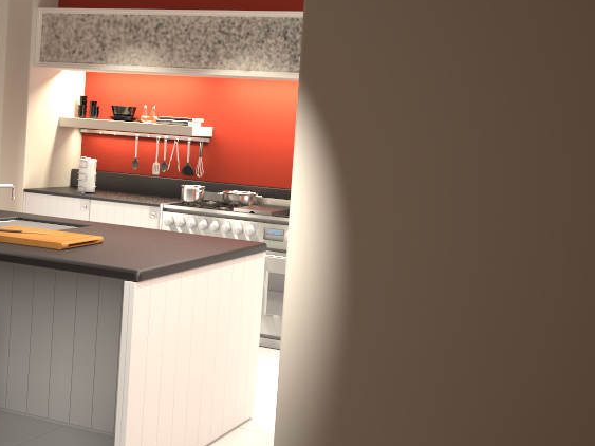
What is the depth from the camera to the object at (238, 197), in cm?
781.2
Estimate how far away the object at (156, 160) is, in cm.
848.2
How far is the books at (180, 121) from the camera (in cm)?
815.2
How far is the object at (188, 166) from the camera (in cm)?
832.9
